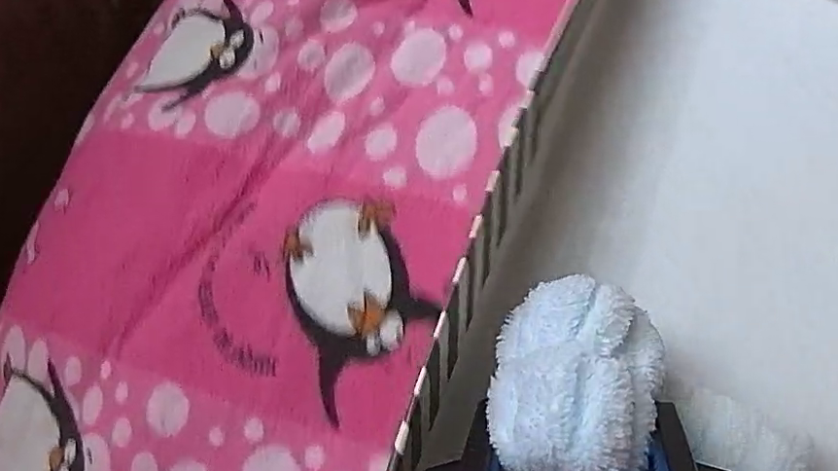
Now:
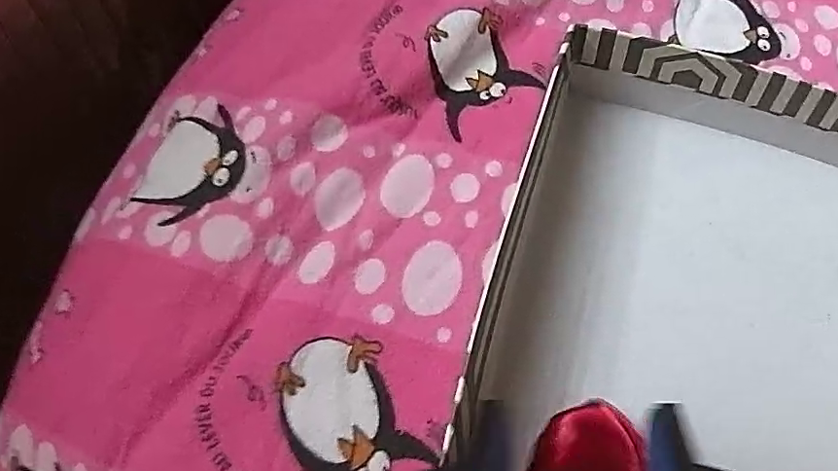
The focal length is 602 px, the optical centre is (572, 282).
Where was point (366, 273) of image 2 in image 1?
[378, 140]
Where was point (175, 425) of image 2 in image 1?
[175, 306]
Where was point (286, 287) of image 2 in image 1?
[294, 158]
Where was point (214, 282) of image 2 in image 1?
[218, 157]
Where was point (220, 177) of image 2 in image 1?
[226, 59]
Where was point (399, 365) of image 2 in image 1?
[412, 227]
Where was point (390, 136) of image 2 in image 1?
[400, 13]
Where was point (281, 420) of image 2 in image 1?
[287, 290]
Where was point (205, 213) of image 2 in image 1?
[210, 93]
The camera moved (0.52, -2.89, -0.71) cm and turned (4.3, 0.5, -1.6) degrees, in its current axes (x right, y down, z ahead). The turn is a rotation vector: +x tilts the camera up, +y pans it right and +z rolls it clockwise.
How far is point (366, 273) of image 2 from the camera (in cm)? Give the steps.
Match in image 1: (378, 140)
Lens distortion: too large to triangulate
Depth by eye ≈ 18.0 cm
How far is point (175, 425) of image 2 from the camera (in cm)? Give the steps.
Match in image 1: (175, 306)
Lens distortion: too large to triangulate
Depth by eye ≈ 14.9 cm
